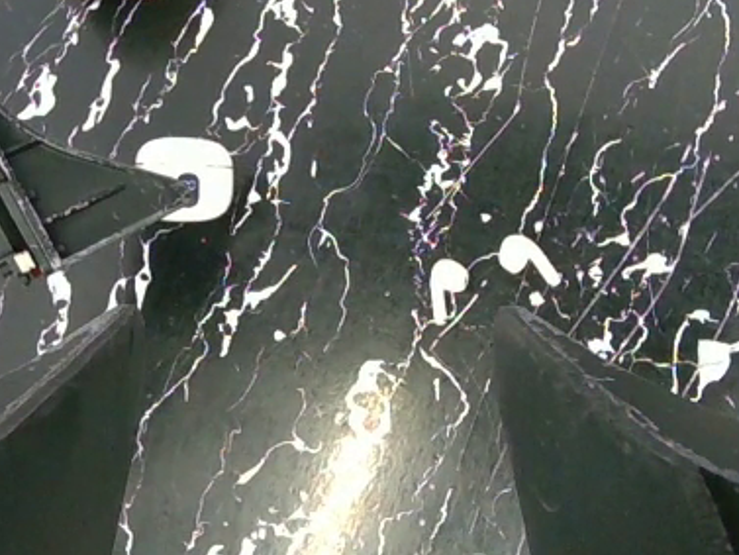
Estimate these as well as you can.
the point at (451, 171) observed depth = 40.5 cm
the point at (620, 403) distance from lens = 9.6 cm
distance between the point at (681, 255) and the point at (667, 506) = 30.9 cm
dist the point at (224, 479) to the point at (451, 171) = 20.2 cm
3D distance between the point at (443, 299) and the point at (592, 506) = 29.6 cm
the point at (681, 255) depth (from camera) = 36.2 cm
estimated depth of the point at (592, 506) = 9.7 cm
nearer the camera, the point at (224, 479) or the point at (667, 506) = the point at (667, 506)
